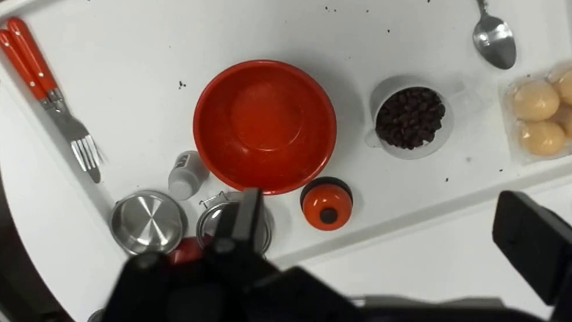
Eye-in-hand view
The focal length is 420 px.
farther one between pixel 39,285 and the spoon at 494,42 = pixel 39,285
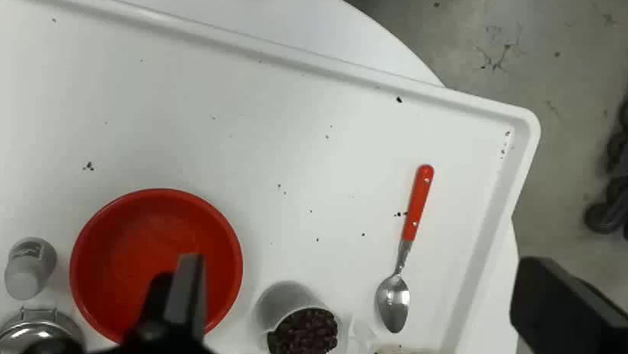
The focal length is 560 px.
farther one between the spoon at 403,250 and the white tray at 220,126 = the spoon
